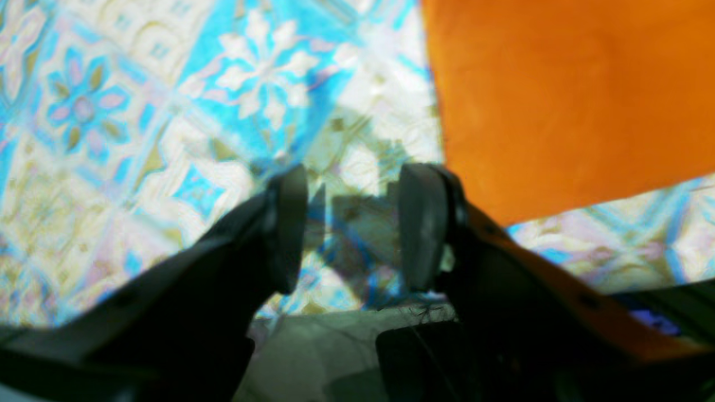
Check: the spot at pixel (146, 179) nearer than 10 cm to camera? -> no
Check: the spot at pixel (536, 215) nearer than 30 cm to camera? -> yes
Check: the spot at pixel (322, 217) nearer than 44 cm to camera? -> yes
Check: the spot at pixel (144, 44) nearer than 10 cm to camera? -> no
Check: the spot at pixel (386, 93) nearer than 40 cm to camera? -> yes
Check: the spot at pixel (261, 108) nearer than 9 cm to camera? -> no
